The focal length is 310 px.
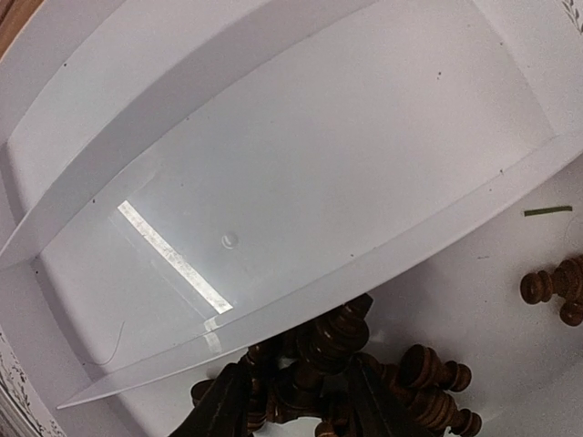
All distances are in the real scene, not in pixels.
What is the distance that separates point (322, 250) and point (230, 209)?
3.6 cm

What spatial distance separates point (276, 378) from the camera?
0.103 m

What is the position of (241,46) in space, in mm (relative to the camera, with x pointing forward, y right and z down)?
(105, -19, -64)

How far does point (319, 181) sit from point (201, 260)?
0.053 meters

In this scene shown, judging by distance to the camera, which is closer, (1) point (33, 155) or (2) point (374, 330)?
(2) point (374, 330)

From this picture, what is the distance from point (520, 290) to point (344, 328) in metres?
0.069

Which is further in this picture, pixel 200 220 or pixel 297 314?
pixel 200 220

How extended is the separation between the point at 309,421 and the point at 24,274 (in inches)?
6.82

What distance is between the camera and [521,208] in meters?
0.092

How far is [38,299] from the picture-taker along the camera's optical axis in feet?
0.438

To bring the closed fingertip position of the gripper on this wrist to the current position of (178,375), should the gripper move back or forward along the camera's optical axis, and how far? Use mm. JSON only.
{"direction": "forward", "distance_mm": 30}

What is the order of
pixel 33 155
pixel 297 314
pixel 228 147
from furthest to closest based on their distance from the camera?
pixel 33 155, pixel 228 147, pixel 297 314

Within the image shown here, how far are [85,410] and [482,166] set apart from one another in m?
0.222

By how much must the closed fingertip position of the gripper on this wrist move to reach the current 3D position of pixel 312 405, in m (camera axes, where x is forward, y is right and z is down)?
(0.006, 0.006, 0.017)

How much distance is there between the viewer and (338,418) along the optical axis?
97mm

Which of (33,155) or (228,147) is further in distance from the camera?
(33,155)

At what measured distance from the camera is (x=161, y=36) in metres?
0.111

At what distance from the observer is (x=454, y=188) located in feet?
0.317

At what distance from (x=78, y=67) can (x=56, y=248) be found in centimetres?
9.5

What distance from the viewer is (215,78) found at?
10.8 cm

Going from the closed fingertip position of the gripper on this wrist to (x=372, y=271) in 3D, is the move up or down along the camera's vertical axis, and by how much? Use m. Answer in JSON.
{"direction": "up", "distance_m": 0.036}

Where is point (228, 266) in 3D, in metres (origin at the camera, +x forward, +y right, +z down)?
(0.113, -0.024, 0.019)

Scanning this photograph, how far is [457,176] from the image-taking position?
0.096 metres

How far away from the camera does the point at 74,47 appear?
0.396ft

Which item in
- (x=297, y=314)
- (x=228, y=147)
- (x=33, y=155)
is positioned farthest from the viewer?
(x=33, y=155)

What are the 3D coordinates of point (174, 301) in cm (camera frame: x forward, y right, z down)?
(11.9, -4.9, 3.5)

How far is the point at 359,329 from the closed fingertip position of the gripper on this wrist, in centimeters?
2.7
